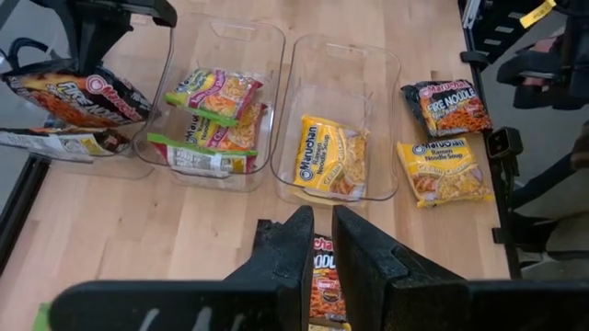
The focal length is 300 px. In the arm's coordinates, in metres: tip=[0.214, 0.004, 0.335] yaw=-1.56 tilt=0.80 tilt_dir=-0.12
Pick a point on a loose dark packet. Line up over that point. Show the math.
Loose dark packet: pixel (322, 277)
Where the gripper would land: (274, 286)
Error right in the image ≈ 0.063 m
Error up in the image ≈ 0.009 m
Image right, in the arm's axes = (cos(yaw), sin(yaw)) = (cos(-1.56), sin(-1.56)) = (0.011, -1.000)
Image up, in the arm's axes = (-sin(yaw), cos(yaw)) = (1.000, 0.011)
Move = error right × image right + error up × image up = 0.063 × (0.011, -1.000) + 0.009 × (1.000, 0.011) = (0.010, -0.063) m
Goal = tip + move = (0.214, 0.004) + (0.010, -0.063) = (0.224, -0.059) m
Distance to move = √(0.010² + (-0.063)²) = 0.064 m
Lined up before the move (within 0.02 m)? 0.064 ≥ 0.02, so no
